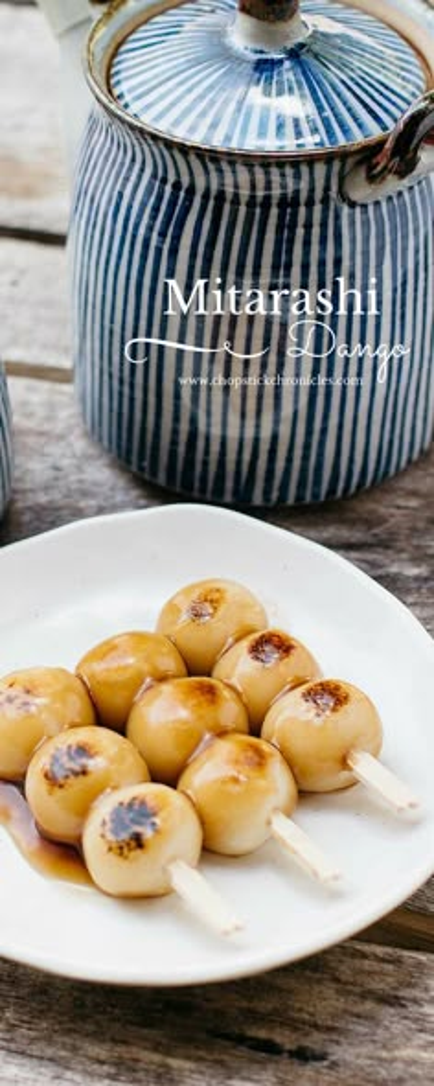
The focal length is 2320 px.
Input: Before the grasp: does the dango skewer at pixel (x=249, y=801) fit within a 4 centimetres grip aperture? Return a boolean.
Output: true
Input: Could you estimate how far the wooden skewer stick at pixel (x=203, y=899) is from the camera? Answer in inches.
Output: 22.3 inches
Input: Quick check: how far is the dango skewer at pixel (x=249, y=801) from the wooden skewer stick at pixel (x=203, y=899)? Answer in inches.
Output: 1.2 inches
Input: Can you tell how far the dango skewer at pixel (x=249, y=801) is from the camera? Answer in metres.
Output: 0.584 metres
